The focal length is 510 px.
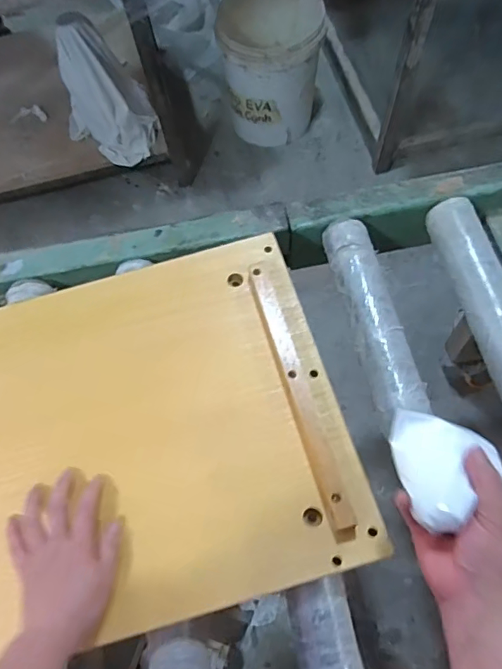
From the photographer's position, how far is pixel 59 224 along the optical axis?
1711mm

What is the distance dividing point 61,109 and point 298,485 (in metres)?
1.52

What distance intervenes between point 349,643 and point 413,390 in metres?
0.27

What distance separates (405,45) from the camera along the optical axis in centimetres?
125.2

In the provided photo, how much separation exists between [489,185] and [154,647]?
70.3 cm

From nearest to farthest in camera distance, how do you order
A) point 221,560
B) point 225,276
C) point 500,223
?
point 221,560
point 225,276
point 500,223

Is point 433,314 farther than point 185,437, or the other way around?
point 433,314

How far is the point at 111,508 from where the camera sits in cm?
51.7

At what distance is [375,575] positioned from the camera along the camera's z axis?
3.715 ft

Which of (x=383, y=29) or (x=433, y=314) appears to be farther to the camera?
(x=383, y=29)

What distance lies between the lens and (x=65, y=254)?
0.70m

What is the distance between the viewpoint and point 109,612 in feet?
1.55

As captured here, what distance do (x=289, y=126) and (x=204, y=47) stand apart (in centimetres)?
54.7

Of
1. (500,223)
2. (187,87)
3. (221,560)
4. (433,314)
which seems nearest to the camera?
(221,560)

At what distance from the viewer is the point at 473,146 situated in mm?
1628

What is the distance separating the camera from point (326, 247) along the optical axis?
27.53 inches

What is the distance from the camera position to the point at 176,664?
0.49 meters

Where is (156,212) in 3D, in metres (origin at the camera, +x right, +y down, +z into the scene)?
(-0.305, -0.388, 1.629)

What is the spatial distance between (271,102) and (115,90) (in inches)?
17.89

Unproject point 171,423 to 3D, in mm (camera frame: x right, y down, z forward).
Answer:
(-90, 100, 565)

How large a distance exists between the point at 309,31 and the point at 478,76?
61.7 cm

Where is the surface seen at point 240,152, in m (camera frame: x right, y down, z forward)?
(-0.037, -0.606, 1.715)

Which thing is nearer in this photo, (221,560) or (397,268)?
(221,560)
